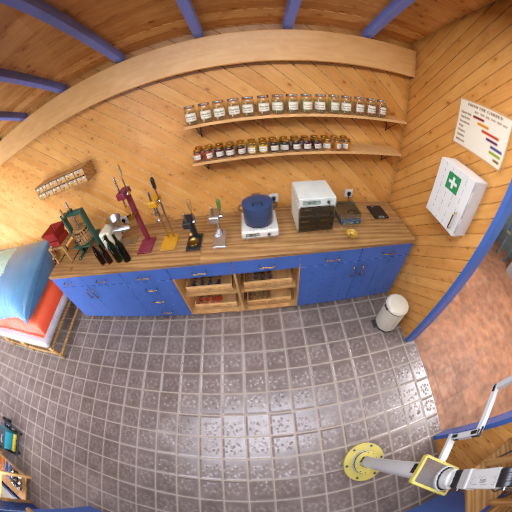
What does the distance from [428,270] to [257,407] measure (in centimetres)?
190.0

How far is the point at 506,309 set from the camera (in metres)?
1.76

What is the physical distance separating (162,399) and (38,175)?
2.69 metres

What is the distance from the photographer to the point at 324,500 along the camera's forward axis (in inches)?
38.84

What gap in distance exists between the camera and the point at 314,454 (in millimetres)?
1315

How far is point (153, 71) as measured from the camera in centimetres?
112.5

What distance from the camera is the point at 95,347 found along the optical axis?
6.981ft

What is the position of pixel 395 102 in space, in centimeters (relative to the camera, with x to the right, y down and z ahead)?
(120.1, -132.1, 138.1)

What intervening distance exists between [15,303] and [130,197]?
202.0 cm

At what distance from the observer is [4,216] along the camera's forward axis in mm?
1766

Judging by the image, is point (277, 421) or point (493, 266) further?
point (493, 266)

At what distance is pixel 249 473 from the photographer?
1.24m

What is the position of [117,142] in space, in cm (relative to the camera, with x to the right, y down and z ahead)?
(-119.5, -98.0, 153.8)

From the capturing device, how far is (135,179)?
71.55 inches

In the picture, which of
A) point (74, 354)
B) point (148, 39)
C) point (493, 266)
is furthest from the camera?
point (493, 266)

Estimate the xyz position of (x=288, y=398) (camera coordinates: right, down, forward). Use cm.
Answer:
(28.5, 124.9, 171.0)

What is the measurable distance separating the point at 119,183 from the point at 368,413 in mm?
3105

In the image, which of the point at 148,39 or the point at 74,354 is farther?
the point at 74,354

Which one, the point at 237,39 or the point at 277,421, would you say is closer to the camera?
the point at 237,39

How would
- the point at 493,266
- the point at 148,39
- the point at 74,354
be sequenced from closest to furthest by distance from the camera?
1. the point at 148,39
2. the point at 74,354
3. the point at 493,266

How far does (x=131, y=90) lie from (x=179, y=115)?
472mm

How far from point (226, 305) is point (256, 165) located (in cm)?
139.4

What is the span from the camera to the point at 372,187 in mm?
2011
